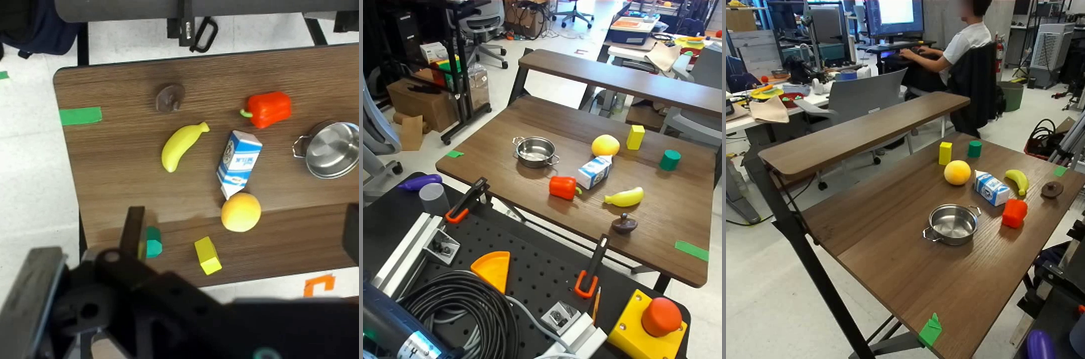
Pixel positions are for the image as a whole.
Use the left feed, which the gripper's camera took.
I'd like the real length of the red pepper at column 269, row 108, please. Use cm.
7.4 cm
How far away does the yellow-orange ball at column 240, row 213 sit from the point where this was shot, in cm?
64.2 cm
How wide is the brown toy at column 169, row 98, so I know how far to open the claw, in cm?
4.1 cm
